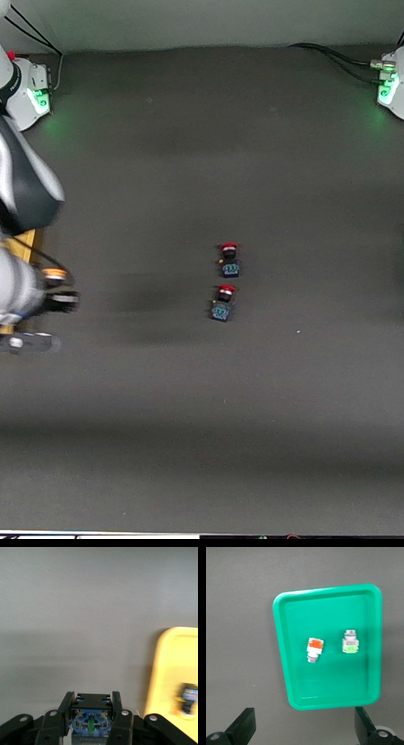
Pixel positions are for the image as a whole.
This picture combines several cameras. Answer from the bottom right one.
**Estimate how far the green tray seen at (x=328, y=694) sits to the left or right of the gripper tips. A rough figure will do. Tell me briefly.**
46mm to the right.

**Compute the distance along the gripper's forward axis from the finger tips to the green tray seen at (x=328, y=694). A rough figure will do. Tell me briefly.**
About 345mm, forward only.

